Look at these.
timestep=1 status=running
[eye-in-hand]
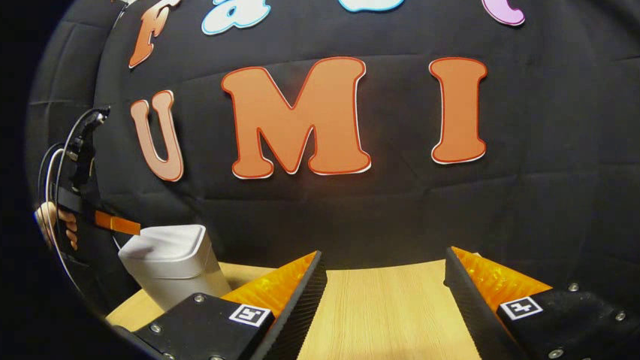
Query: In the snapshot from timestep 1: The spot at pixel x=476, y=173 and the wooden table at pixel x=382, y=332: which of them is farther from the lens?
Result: the spot at pixel x=476, y=173
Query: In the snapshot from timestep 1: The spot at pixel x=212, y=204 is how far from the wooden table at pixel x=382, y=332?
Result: 58.7 cm
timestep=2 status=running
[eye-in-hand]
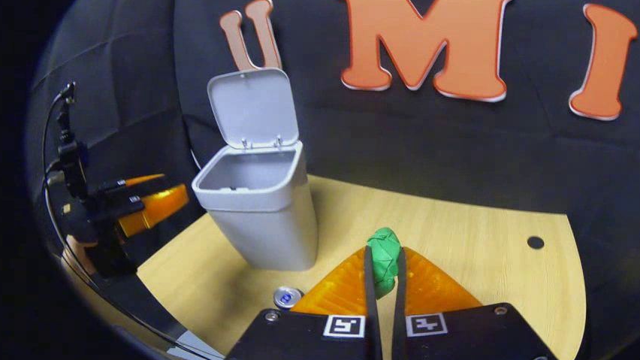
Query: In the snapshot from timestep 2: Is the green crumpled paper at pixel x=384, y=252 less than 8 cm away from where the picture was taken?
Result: no
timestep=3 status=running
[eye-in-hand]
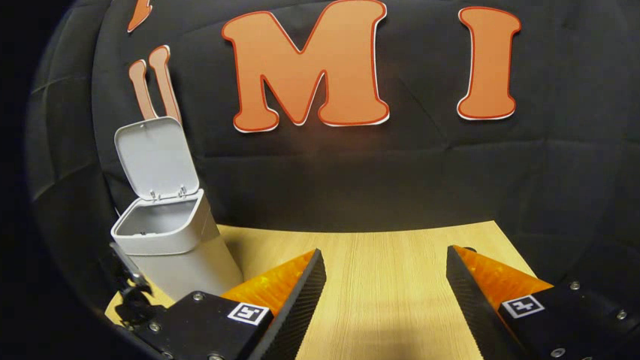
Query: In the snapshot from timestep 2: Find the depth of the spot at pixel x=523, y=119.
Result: 35.7 cm
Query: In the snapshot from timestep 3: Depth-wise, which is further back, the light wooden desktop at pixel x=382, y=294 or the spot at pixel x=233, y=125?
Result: the spot at pixel x=233, y=125
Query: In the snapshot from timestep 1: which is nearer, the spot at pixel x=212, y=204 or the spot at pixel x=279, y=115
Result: the spot at pixel x=279, y=115
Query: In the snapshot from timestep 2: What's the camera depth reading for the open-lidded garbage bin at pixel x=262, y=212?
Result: 42.1 cm
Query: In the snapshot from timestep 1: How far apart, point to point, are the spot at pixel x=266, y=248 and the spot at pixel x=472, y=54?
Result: 85.7 cm
